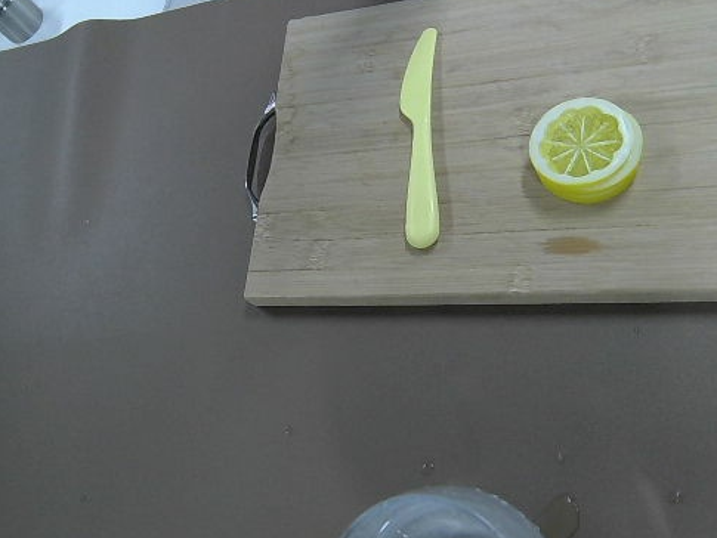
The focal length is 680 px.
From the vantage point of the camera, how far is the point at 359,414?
429 mm

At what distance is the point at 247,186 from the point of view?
52.0cm

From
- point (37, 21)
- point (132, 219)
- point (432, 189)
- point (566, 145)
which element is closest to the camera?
point (566, 145)

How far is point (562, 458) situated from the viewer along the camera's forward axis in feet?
1.25

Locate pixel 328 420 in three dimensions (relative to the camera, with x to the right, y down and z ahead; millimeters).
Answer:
(-19, 97, 434)

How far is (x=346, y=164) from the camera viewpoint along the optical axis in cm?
48.4

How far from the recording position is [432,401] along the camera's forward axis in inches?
16.42

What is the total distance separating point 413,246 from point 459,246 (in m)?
0.03

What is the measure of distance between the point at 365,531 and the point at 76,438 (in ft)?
1.15

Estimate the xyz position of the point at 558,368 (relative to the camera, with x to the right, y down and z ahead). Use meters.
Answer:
(0.116, 0.058, 0.401)

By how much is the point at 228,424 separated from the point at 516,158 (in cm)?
25.8

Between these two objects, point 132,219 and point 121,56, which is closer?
point 132,219

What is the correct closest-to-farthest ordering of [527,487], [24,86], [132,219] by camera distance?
[527,487] < [132,219] < [24,86]

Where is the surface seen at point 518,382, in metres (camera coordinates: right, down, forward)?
(0.094, 0.067, 0.406)

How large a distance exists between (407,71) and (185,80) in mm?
209

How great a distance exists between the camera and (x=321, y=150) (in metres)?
0.49

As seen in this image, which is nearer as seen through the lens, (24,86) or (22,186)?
(22,186)

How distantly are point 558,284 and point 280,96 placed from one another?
0.26 metres

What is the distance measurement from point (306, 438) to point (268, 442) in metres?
0.03

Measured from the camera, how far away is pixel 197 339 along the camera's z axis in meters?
0.49

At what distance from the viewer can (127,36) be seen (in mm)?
634

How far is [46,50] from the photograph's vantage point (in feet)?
2.19

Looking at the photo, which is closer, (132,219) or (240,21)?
(132,219)
